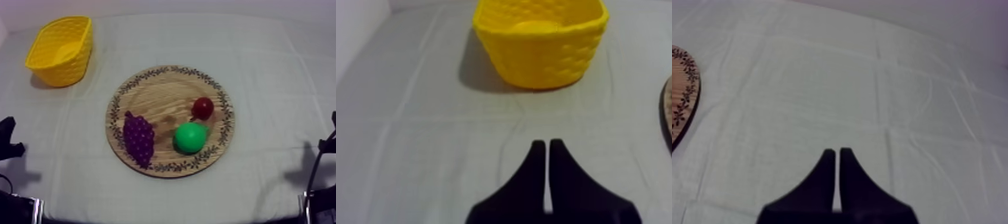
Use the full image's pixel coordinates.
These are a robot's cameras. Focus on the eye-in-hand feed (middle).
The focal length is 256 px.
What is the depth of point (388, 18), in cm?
61.5
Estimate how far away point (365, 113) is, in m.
0.373
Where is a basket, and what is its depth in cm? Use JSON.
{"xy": [539, 42], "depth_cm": 31.8}
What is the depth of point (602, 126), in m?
0.350
